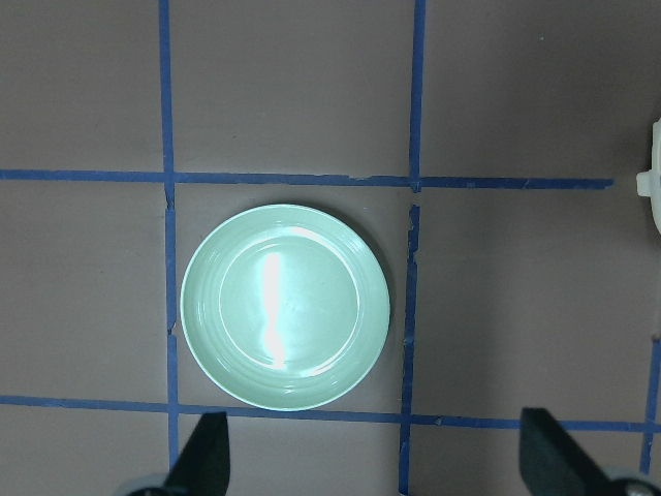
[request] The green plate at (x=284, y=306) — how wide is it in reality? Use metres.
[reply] 0.207 metres
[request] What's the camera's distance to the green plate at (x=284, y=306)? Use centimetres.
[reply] 48.3 centimetres
